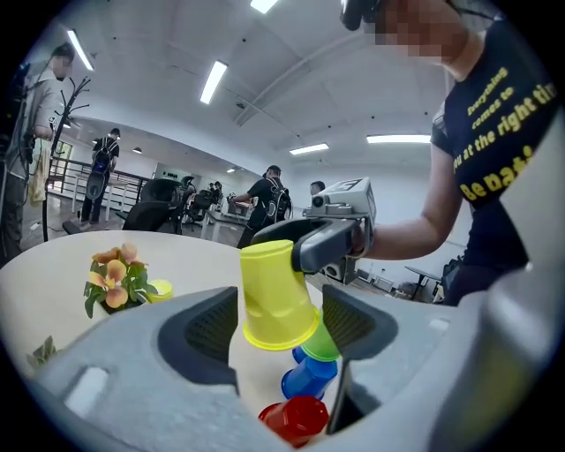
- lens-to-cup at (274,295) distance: 0.08 m
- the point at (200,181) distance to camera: 3.84 m
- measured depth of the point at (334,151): 3.61 m
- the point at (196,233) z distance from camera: 2.95 m
